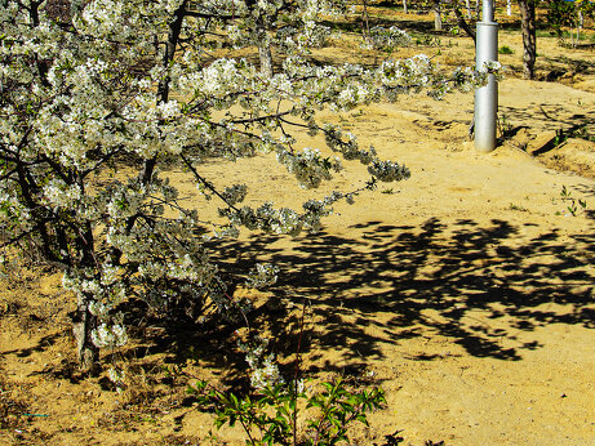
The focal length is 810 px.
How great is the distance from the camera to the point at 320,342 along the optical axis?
5400 mm

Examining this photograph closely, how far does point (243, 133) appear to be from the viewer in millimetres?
4303

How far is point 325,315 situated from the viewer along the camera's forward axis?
5.75 meters

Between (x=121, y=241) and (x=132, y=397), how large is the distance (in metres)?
1.06

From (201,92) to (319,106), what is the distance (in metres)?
0.69

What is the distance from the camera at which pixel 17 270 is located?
6149 mm

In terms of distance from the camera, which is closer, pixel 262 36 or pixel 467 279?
pixel 262 36

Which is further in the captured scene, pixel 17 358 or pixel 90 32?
pixel 17 358

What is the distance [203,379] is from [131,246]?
1.11 meters

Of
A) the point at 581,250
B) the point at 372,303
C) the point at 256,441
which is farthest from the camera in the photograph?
the point at 581,250

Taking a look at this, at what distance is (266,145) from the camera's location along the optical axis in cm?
430

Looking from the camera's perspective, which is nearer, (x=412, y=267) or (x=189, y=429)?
(x=189, y=429)

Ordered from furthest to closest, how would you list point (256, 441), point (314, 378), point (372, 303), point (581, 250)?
point (581, 250)
point (372, 303)
point (314, 378)
point (256, 441)

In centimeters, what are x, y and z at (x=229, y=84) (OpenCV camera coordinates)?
(-33, -67, 383)

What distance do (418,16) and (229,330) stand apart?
27.0m

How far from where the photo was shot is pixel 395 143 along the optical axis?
11152 mm

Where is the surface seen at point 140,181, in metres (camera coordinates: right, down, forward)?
(-0.92, -0.25, 4.69)

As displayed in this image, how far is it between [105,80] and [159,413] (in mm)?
1906

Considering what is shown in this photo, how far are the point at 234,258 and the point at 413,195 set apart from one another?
2.77 m

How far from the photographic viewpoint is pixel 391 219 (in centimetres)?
799

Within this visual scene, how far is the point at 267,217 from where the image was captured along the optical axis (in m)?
4.70

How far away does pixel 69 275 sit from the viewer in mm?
4470

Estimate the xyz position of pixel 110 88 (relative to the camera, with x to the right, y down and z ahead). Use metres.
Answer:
(-1.06, -0.76, 4.49)
